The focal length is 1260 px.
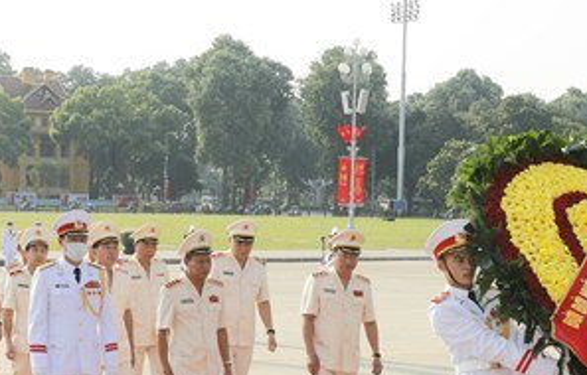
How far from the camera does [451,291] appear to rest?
6040 mm

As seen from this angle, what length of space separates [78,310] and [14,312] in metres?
2.89

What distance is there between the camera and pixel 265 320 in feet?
35.6

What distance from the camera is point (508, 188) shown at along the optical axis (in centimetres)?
612

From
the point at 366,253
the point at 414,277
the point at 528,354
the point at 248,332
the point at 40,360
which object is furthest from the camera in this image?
the point at 366,253

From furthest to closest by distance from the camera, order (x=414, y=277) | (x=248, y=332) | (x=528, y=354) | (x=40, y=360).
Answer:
(x=414, y=277) → (x=248, y=332) → (x=40, y=360) → (x=528, y=354)

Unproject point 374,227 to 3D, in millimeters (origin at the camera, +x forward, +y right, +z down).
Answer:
(71167, 4567, 2289)

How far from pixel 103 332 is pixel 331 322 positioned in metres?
1.69

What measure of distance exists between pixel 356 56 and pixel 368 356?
30.1 m

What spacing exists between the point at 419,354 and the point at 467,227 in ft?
38.5

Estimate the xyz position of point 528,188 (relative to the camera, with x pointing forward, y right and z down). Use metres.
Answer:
(6.13, 1.14, 0.01)

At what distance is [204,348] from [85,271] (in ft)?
3.25

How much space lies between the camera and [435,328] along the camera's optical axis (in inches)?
236

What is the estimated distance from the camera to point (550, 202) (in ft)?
19.9

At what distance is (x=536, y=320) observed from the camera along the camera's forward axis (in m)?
5.76

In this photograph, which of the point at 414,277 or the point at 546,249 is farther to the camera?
the point at 414,277

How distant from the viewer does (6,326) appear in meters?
10.2

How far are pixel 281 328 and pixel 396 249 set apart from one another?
1258 inches

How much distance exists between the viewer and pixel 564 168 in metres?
6.31

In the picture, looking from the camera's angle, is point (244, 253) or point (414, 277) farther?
point (414, 277)

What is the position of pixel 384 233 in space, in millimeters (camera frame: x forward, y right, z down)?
(64707, 4661, 2385)

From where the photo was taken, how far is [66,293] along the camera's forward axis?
8631 millimetres

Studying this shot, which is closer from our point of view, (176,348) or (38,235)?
(176,348)
